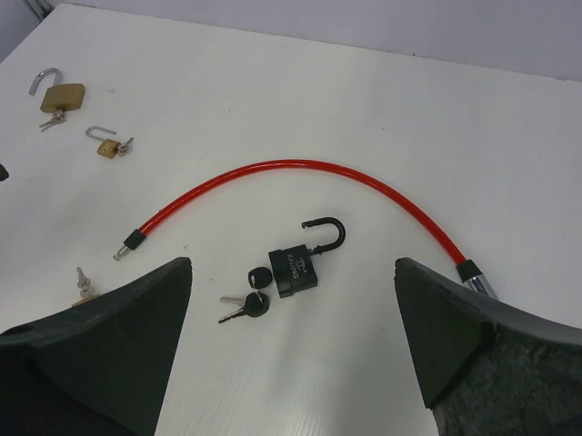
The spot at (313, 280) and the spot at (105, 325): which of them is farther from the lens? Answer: The spot at (313, 280)
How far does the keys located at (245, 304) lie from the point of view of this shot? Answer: ~42.0 cm
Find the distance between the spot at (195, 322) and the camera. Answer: ~42.9 cm
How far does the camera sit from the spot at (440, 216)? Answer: ~45.4 cm
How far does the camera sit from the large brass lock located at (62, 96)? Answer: ~62.2 cm
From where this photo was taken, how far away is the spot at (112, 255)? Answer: ~48.3 cm
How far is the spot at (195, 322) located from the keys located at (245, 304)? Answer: ~6.7 cm
